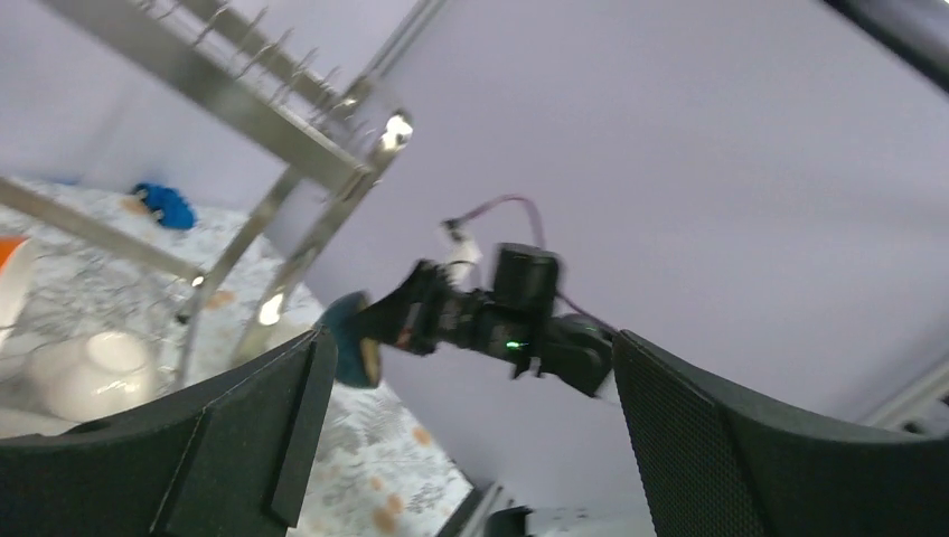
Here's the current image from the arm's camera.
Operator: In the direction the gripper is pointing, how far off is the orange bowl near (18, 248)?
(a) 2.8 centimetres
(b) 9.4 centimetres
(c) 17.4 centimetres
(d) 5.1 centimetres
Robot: (c) 17.4 centimetres
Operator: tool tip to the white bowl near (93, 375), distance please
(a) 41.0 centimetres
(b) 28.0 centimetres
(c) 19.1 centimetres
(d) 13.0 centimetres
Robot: (a) 41.0 centimetres
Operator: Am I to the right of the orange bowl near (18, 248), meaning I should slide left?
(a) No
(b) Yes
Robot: (b) Yes
